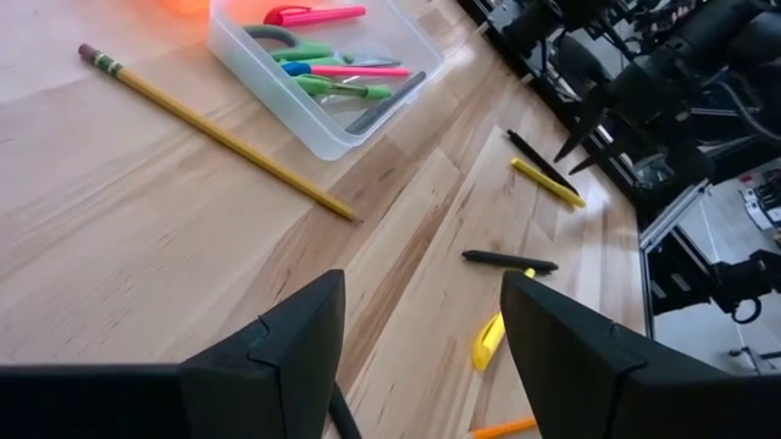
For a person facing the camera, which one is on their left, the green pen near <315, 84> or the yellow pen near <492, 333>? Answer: the yellow pen
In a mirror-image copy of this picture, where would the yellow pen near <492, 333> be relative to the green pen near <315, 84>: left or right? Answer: left
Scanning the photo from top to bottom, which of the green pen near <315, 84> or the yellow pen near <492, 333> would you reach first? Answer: the green pen
